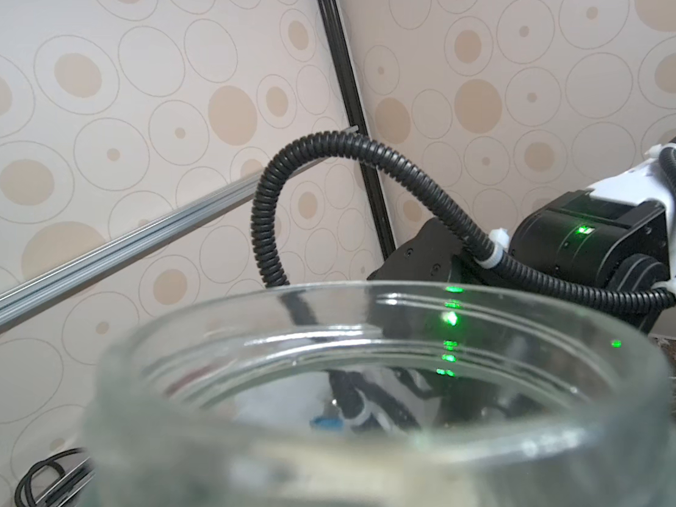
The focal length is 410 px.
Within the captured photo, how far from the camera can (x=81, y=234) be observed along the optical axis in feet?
2.140

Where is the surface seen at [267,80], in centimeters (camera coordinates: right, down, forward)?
(-14.5, -34.3, 85.1)

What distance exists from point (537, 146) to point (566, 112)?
0.266 feet

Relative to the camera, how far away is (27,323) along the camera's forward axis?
62.1 centimetres

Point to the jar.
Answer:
[370, 453]

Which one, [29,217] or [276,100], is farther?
[276,100]

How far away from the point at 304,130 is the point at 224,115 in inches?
7.72

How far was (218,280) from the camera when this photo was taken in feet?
2.687

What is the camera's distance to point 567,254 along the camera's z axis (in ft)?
0.724

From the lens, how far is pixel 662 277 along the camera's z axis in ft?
0.682

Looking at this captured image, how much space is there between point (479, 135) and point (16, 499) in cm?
91.4

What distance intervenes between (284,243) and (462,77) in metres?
0.503

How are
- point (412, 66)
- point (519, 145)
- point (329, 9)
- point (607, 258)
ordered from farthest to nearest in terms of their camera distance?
point (329, 9), point (412, 66), point (519, 145), point (607, 258)

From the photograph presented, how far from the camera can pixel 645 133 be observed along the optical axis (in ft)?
2.044

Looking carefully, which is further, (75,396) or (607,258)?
(75,396)

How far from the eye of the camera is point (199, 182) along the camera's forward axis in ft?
2.530

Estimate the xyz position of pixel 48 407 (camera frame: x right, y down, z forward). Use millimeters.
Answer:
(-408, 201, 650)

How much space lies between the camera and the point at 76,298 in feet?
2.164
